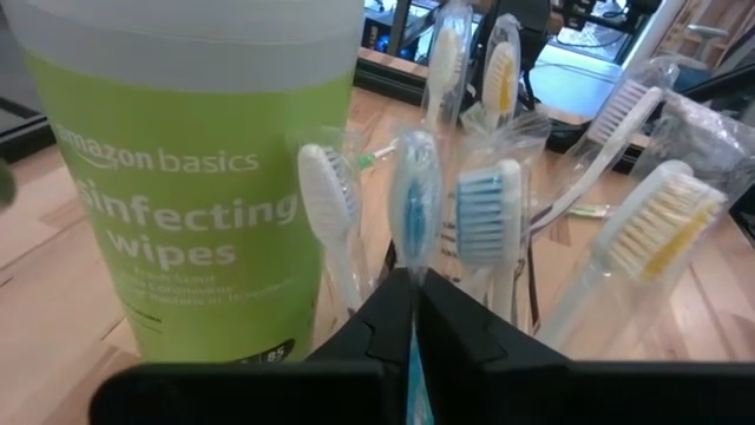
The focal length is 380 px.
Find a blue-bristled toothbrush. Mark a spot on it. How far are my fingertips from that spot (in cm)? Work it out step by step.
Where the fingertips would meet: pixel (415, 283), depth ≈ 11.0 cm
Blue-bristled toothbrush: pixel (488, 187), depth ≈ 9.6 cm
Ahead = object depth − fingertip depth = 9.6 − 11.0 = -1.4 cm
Right of the fingertips ≈ 1.7 cm
Down from the fingertips ≈ -2.6 cm
Total distance = √(ahead² + right² + down²) = √((-1.4)² + 1.7² + (-2.6)²) = 3.4 cm
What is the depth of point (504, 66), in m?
0.17
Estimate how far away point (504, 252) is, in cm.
10.0
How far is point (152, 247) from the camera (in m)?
0.13
